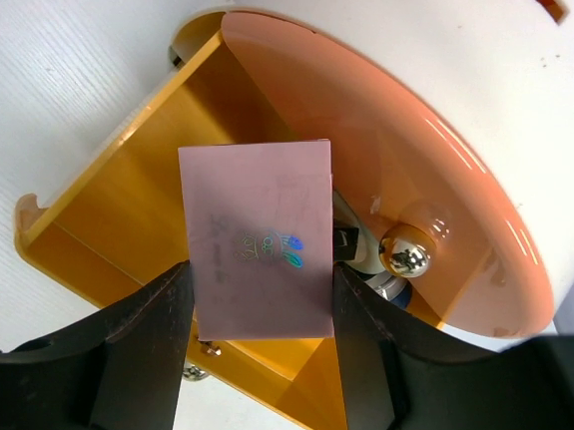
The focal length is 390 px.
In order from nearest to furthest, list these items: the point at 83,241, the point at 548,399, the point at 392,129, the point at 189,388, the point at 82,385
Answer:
the point at 548,399
the point at 82,385
the point at 392,129
the point at 83,241
the point at 189,388

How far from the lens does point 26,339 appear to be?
283 mm

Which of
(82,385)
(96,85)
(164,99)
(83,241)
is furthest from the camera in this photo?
(96,85)

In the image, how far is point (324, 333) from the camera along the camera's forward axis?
143 millimetres

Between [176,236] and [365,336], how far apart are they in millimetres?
160

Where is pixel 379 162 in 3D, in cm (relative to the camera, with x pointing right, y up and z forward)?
(3.2, 1.8, 13.7)

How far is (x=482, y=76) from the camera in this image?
11.5 centimetres

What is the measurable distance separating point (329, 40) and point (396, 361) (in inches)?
3.57

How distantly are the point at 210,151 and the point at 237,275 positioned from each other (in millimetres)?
44

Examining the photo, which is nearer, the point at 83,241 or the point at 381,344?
the point at 381,344

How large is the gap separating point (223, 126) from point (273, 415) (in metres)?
0.332

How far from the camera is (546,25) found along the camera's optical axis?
122mm

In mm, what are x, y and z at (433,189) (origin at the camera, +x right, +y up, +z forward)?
(48, 8, 128)

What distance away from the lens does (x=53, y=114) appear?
0.876 ft

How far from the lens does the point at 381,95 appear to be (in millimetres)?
113

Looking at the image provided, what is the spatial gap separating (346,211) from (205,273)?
90 millimetres

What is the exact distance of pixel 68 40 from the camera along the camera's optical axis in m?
0.264

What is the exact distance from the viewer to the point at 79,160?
0.280 m

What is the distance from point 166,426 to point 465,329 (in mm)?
182

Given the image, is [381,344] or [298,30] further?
[298,30]

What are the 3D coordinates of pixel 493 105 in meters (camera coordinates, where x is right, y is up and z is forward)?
(0.061, 0.032, 0.116)

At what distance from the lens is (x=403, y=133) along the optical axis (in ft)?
0.382

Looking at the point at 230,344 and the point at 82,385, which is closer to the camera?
the point at 82,385
